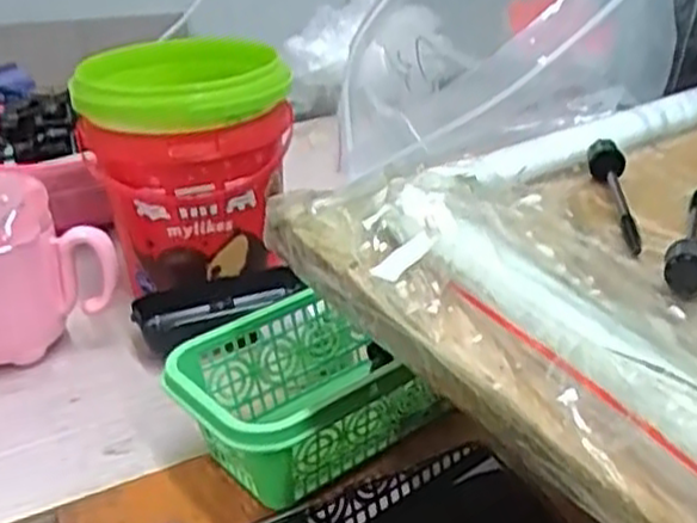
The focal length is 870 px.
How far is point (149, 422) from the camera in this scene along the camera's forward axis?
0.468 metres

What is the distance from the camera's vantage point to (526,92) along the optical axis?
17.86 inches

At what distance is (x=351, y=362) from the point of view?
49.4 centimetres

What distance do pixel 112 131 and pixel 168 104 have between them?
4.1 cm

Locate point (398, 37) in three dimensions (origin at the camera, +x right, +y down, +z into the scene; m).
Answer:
(0.035, -0.159, 0.613)

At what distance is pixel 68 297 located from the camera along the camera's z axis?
1.714ft

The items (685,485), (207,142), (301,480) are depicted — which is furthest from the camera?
(207,142)

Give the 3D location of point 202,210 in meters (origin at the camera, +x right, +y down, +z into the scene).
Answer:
(-0.089, -0.031, 0.532)

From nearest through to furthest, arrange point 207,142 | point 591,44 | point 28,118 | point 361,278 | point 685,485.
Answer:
point 685,485, point 361,278, point 591,44, point 207,142, point 28,118

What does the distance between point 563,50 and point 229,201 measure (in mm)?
219

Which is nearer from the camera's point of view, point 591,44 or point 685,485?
point 685,485

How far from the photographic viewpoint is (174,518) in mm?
402

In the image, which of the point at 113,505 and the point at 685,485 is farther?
the point at 113,505

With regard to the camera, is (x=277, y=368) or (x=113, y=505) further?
(x=277, y=368)

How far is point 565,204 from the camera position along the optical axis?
0.353m

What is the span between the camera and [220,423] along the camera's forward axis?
37.3 centimetres

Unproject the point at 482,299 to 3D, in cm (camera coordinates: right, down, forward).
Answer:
(4.3, 1.2, 27.9)

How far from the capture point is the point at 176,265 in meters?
0.561

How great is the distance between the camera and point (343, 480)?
15.99 inches

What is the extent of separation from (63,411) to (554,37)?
0.335 meters

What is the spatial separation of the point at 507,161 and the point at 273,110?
0.212m

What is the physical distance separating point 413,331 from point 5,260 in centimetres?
30.2

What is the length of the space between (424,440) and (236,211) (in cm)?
19.9
